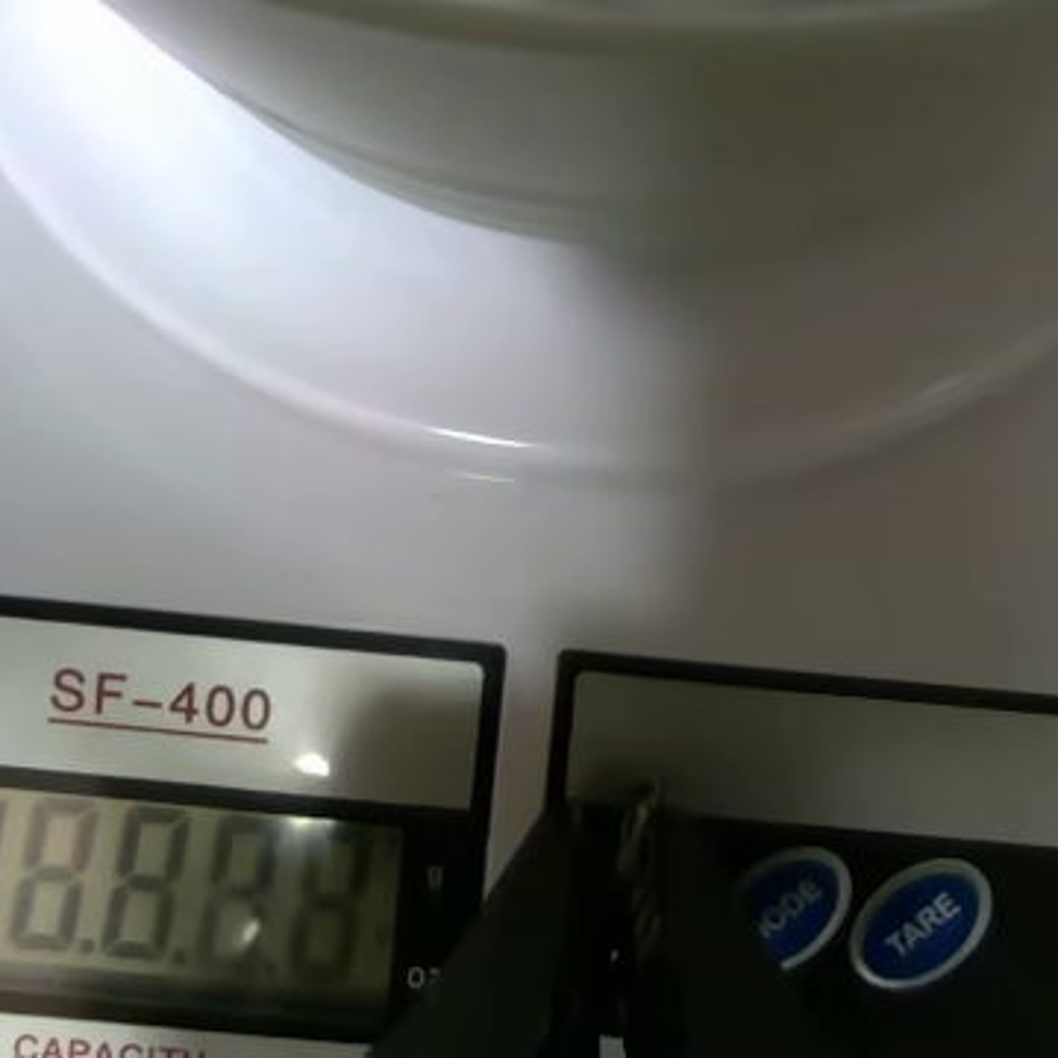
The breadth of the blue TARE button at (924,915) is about 1.1 cm.
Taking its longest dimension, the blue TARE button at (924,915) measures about 1.6 cm.
